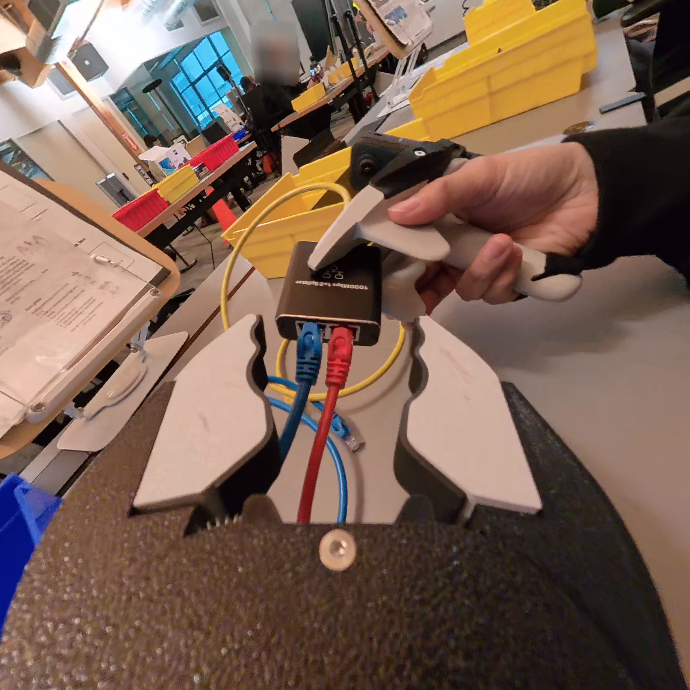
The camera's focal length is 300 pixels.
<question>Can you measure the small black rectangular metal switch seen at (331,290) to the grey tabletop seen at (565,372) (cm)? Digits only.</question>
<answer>17.9</answer>
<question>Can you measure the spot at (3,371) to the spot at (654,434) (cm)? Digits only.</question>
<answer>57.2</answer>
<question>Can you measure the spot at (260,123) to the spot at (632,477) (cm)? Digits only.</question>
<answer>424.2</answer>
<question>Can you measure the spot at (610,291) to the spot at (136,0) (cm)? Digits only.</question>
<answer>816.3</answer>
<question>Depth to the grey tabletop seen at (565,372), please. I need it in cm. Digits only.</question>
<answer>21.6</answer>
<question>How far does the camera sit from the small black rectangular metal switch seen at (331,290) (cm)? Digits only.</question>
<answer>15.9</answer>
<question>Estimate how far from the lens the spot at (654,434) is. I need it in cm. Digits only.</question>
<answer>17.4</answer>
